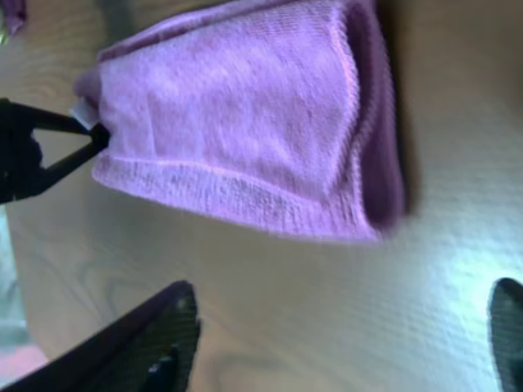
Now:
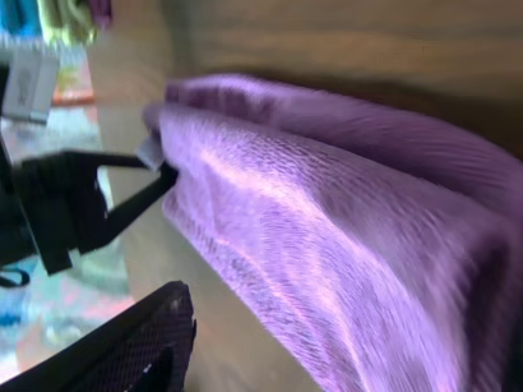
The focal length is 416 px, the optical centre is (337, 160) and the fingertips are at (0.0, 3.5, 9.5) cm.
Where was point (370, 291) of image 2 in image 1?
[296, 97]
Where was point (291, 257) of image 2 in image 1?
[227, 129]
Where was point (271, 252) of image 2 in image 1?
[208, 138]
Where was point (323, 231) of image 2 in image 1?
[256, 84]
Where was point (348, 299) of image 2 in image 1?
[280, 118]
